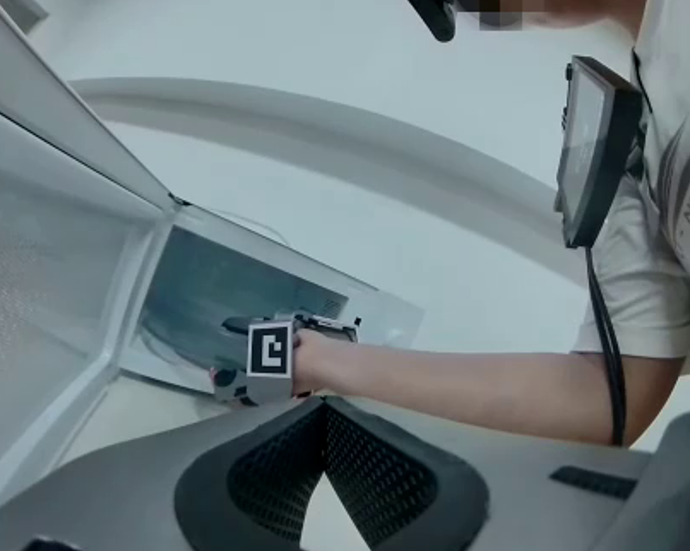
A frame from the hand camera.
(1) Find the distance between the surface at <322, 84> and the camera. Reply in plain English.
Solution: Approximately 65.4 cm.
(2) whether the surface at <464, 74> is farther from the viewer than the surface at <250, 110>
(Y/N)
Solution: N
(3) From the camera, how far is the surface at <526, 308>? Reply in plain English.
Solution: Roughly 74.7 cm.
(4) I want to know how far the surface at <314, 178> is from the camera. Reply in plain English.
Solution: I'd estimate 79.8 cm.
